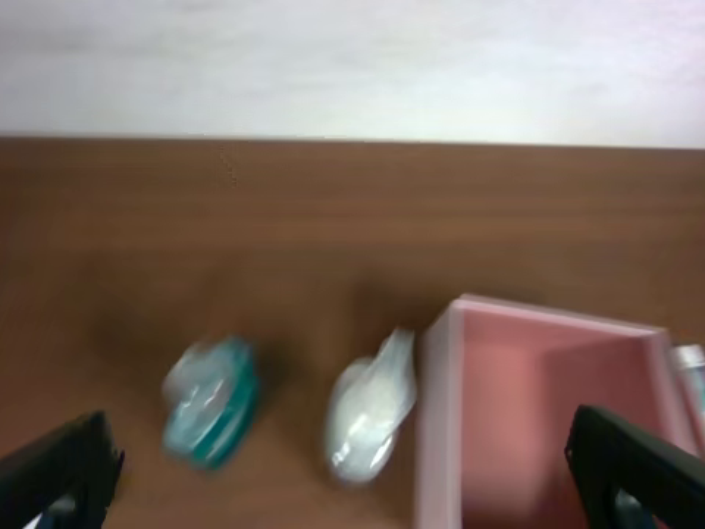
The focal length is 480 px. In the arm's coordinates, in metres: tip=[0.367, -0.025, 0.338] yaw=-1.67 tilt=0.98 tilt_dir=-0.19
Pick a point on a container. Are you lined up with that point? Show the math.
Container: pixel (525, 360)
Going straight down, the gripper lands at: (289, 510)
Error right in the image ≈ 0.232 m
Error up in the image ≈ 0.143 m
Image right, in the arm's axes = (cos(yaw), sin(yaw)) = (cos(-1.67), sin(-1.67)) = (-0.099, -0.995)
Image up, in the arm's axes = (-sin(yaw), cos(yaw)) = (0.995, -0.099)
Move = error right × image right + error up × image up = 0.232 × (-0.099, -0.995) + 0.143 × (0.995, -0.099) = (0.119, -0.245) m
Goal = tip + move = (0.367, -0.025) + (0.119, -0.245) = (0.486, -0.270) m
Distance to move = √(0.119² + (-0.245)²) = 0.272 m
Lined up (within 0.02 m)? 0.272 ≥ 0.02, so no
